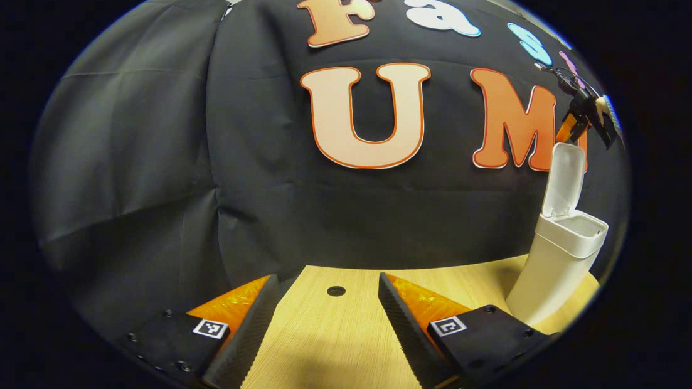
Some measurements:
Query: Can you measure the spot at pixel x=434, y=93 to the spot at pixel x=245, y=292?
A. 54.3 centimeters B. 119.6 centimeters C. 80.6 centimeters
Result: A.
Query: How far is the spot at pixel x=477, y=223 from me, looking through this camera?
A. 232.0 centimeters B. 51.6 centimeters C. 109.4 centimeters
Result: B.
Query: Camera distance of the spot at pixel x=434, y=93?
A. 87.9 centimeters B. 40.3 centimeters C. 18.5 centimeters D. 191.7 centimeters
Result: B.
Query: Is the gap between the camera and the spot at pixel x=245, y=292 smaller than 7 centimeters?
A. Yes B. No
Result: B.
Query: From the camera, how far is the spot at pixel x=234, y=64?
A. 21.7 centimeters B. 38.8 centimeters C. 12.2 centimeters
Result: B.
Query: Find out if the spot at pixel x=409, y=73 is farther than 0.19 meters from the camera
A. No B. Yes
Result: B.
